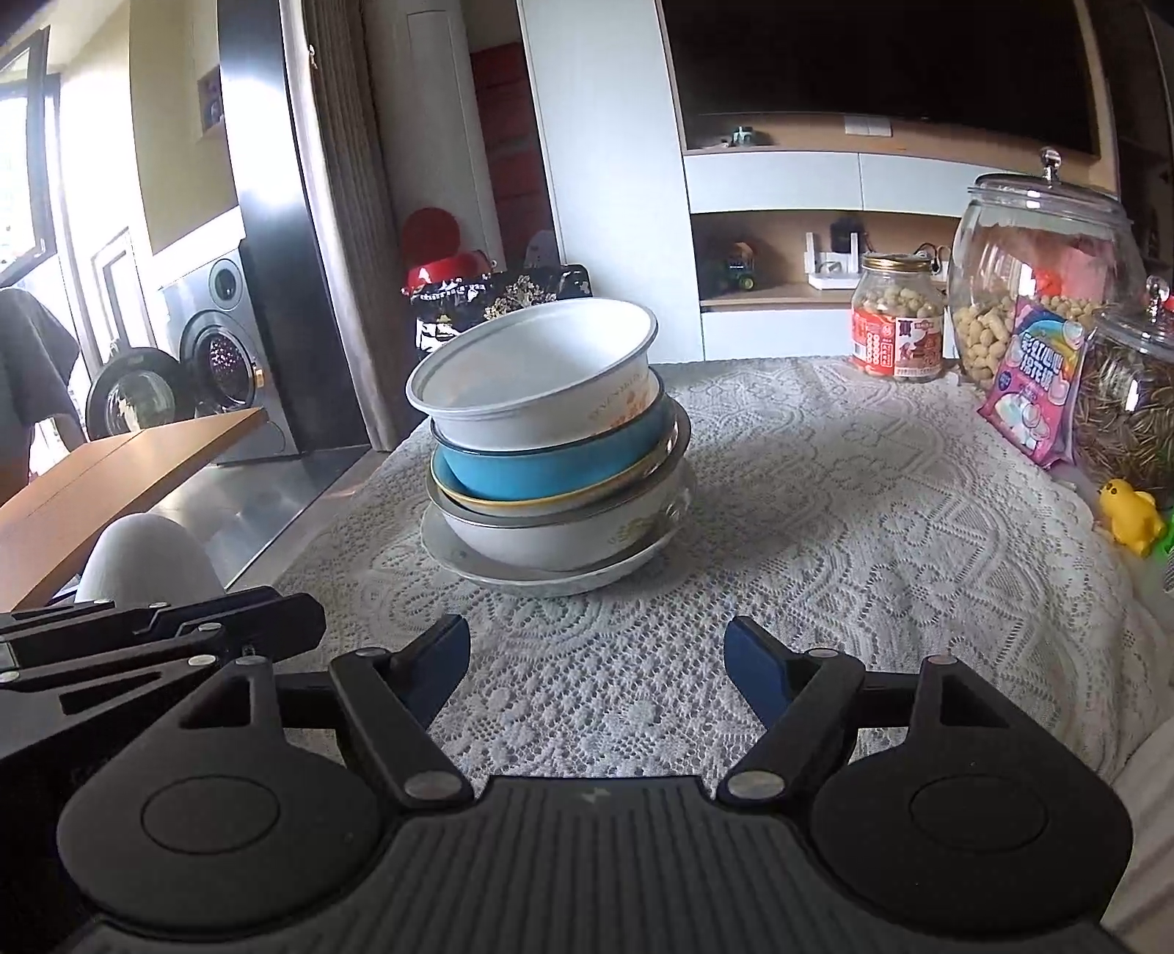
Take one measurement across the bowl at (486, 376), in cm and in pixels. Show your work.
Physical size ≈ 12.4 cm
Edge pixels: (415, 406), (646, 352)
Size in pixels = √((646 - 415)² + (406 - 352)²) = 237 px
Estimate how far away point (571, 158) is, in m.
1.56
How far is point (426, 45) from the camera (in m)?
1.29
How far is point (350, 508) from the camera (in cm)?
48.3
